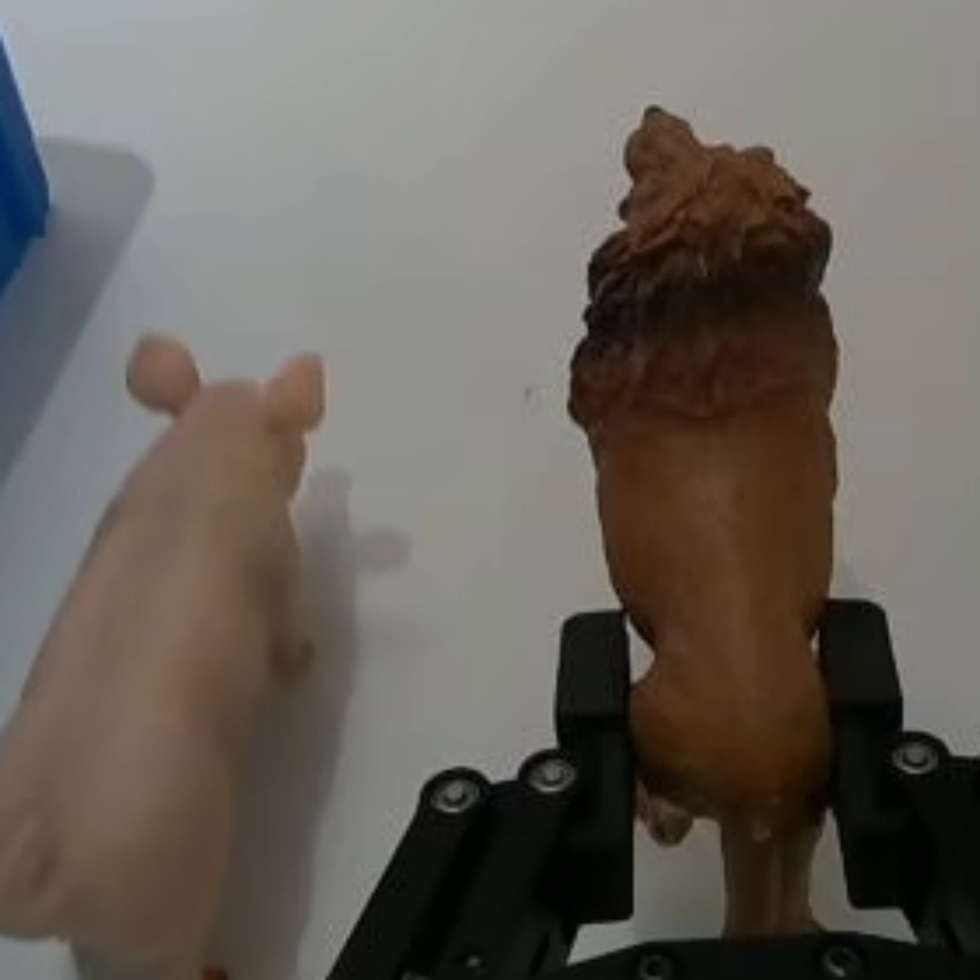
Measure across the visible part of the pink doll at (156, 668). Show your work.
Physical span ≈ 8.0 cm
Opposite edges: (82, 959), (230, 380)
Span in the image = √((230 − 82)² + (959 − 380)²) = 598 px
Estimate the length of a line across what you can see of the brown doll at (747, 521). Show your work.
Physical span ≈ 2.8 cm
Opposite edges: (600, 521), (834, 521)
Span in the image = 834 − 600 = 234 px
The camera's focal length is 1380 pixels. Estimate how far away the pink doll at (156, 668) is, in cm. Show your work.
Distance from the camera = focal length × physical span ÷ span in the image = 1380 × 8.0 ÷ 598 = 18.5 cm
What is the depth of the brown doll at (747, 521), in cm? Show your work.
Distance from the camera = focal length × physical span ÷ span in the image = 1380 × 2.8 ÷ 234 = 16.5 cm
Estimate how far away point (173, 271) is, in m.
0.282
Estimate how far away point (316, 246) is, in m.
0.289
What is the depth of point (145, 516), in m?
0.186
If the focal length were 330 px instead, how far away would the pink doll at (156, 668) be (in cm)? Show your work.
Distance from the camera = focal length × physical span ÷ span in the image = 330 × 8.0 ÷ 598 = 4.4 cm
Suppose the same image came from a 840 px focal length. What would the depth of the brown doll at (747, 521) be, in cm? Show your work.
Distance from the camera = focal length × physical span ÷ span in the image = 840 × 2.8 ÷ 234 = 10.1 cm
